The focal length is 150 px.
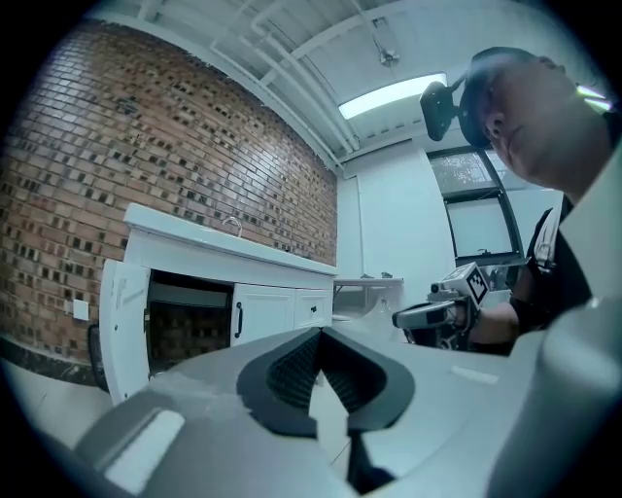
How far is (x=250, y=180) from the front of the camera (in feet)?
3.38

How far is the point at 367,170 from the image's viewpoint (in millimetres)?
1940

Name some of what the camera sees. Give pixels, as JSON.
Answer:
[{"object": "open door", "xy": [124, 330]}]

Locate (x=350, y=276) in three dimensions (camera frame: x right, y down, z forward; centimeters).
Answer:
(45.1, 32.2, 176.4)

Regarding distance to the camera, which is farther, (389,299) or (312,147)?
(312,147)

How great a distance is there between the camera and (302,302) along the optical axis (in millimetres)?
712

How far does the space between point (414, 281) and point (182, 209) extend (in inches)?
78.27

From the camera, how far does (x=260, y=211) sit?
43.04 inches

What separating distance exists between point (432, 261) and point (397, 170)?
4.109 feet

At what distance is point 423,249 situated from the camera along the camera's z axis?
133.3 cm

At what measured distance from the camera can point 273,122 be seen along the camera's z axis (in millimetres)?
1237

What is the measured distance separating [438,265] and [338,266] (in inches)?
45.52

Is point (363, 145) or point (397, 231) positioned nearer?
point (397, 231)

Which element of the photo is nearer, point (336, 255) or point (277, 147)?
point (277, 147)

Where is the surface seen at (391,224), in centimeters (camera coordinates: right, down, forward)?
(91.3, -31.4, 160.2)

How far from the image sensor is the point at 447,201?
4.654 ft

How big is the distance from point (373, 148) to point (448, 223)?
1512 mm

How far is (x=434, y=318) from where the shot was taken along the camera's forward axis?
0.592 ft
